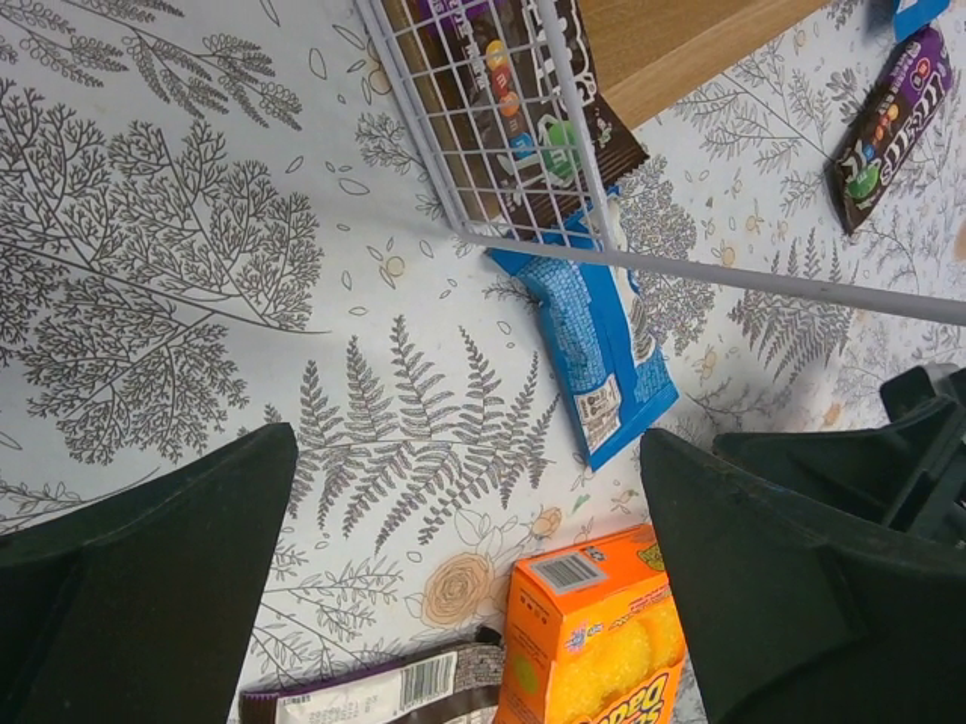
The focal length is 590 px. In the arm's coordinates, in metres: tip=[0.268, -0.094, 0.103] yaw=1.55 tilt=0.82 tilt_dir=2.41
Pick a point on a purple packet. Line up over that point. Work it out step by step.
Purple packet: at (910, 91)
Where the gripper would land: (334, 362)
Offset right in the picture ≈ 0.363 m
Offset up in the picture ≈ 0.120 m
Picture right, in the arm's axes = (cos(yaw), sin(yaw)) = (cos(1.55), sin(1.55)) = (0.021, 1.000)
Picture up, in the arm's axes = (-sin(yaw), cos(yaw)) = (-1.000, 0.021)
Move = offset right * picture right + offset up * picture up = 0.363 * (0.021, 1.000) + 0.120 * (-1.000, 0.021) = (-0.112, 0.366) m
New position = tip + move = (0.268, -0.094) + (-0.112, 0.366) = (0.156, 0.272) m
Distance to move = sqrt((-0.112)^2 + 0.366^2) = 0.383 m
Already lined up (within 0.02 m)? 0.383 >= 0.02, so no
